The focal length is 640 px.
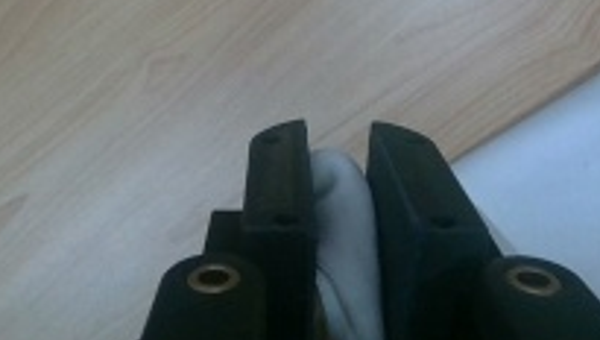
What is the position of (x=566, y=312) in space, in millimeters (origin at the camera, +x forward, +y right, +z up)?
(66, 27, -14)

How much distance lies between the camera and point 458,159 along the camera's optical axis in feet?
0.78

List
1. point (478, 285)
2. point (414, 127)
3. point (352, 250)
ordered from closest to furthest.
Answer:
point (478, 285) → point (352, 250) → point (414, 127)

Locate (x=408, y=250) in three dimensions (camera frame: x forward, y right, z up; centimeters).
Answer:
(8.0, 1.3, -1.0)

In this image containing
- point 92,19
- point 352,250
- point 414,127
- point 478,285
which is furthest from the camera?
point 92,19

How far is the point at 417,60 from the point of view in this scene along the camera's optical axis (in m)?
0.25

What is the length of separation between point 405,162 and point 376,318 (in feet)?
0.07

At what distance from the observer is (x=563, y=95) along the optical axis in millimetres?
239

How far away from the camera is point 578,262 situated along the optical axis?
8.68 inches

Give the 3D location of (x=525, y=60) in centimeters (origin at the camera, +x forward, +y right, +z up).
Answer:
(24.5, 8.7, 4.3)

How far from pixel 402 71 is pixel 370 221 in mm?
161

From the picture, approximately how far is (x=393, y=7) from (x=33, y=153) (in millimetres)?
159

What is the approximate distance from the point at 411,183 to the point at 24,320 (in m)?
0.20

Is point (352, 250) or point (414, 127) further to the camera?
point (414, 127)

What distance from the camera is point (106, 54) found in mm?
264

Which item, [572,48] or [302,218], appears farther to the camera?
[572,48]

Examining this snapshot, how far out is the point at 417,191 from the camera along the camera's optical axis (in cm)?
8.5

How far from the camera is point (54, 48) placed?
0.878 ft

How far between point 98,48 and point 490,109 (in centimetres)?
16.2

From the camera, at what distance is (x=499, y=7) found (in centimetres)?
25.2

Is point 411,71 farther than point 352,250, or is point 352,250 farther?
point 411,71

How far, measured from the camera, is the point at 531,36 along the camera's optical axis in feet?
0.81

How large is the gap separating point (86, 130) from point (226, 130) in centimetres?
5.9
